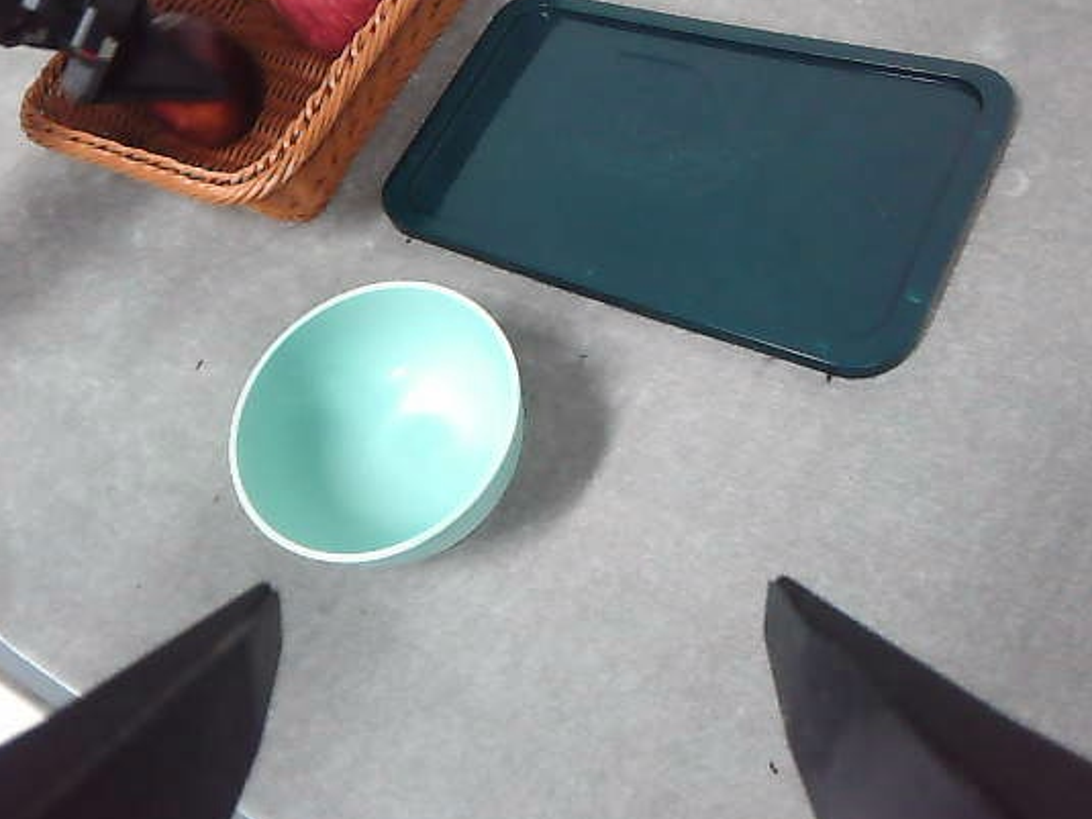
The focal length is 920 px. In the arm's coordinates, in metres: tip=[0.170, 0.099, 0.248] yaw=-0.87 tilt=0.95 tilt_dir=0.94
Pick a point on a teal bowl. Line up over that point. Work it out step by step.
Teal bowl: at (376, 431)
Where the gripper would land: (729, 815)
Gap right in the image ≈ -0.131 m
Gap up in the image ≈ 0.153 m
Image right, in the arm's axes = (cos(yaw), sin(yaw)) = (cos(-0.87), sin(-0.87)) = (0.645, -0.764)
Image up, in the arm's axes = (-sin(yaw), cos(yaw)) = (0.764, 0.645)
Move = gap right * image right + gap up * image up = -0.131 * (0.645, -0.764) + 0.153 * (0.764, 0.645) = (0.032, 0.199) m
Target = tip + move = (0.170, 0.099) + (0.032, 0.199) = (0.202, 0.298) m
Distance to move = sqrt(0.032^2 + 0.199^2) = 0.202 m
Lined up before the move (within 0.02 m)? 0.202 >= 0.02, so no
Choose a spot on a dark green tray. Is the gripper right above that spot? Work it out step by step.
Dark green tray: at (766, 193)
Where the gripper would land: (729, 815)
Gap right in the image ≈ 0.046 m
Gap up in the image ≈ 0.254 m
Image right, in the arm's axes = (cos(yaw), sin(yaw)) = (cos(-0.87), sin(-0.87)) = (0.645, -0.764)
Image up, in the arm's axes = (-sin(yaw), cos(yaw)) = (0.764, 0.645)
Move = gap right * image right + gap up * image up = 0.046 * (0.645, -0.764) + 0.254 * (0.764, 0.645) = (0.224, 0.129) m
Target = tip + move = (0.170, 0.099) + (0.224, 0.129) = (0.394, 0.228) m
Distance to move = sqrt(0.224^2 + 0.129^2) = 0.258 m
Lined up (within 0.02 m)? 0.258 >= 0.02, so no
